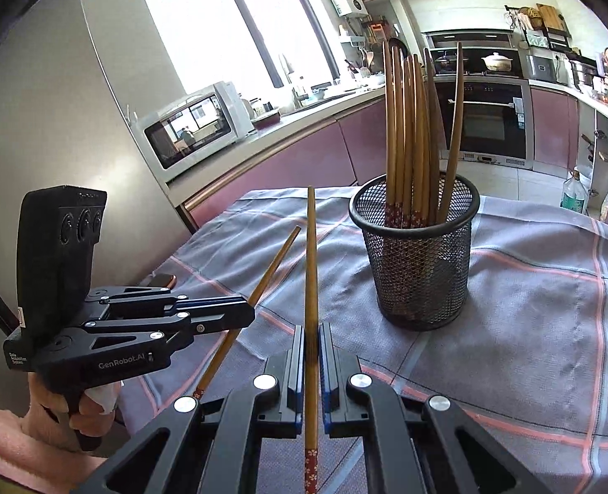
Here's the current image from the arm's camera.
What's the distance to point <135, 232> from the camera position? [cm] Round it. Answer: approximately 46 centimeters
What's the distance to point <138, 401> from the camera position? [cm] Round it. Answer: approximately 20 centimeters
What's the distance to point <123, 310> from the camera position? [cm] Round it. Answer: approximately 14 centimeters
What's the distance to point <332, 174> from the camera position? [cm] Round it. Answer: approximately 101 centimeters
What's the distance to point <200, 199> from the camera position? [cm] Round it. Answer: approximately 65 centimeters
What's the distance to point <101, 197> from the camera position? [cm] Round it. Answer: approximately 14 centimeters
